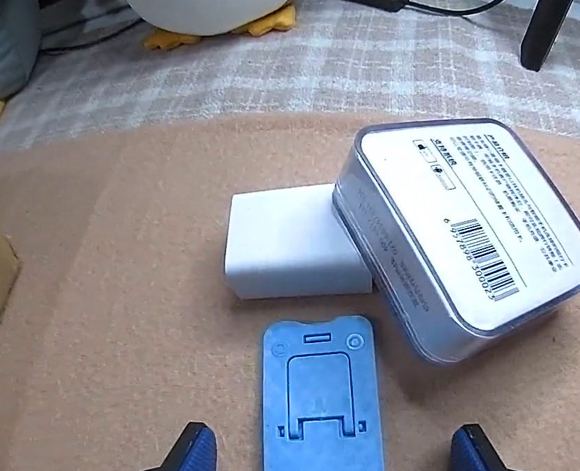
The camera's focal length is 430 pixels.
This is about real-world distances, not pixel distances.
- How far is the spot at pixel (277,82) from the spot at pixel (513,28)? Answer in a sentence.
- It's about 6.0 inches.
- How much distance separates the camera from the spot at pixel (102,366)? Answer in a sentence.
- That's 5.9 inches.
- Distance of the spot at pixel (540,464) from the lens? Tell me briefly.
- Approximately 4.0 inches.
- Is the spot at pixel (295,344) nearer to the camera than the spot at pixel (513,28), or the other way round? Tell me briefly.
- Going with the spot at pixel (295,344).
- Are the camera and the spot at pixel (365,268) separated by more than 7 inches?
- No
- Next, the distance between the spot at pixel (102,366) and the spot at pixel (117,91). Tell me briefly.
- Roughly 7.2 inches in a straight line.
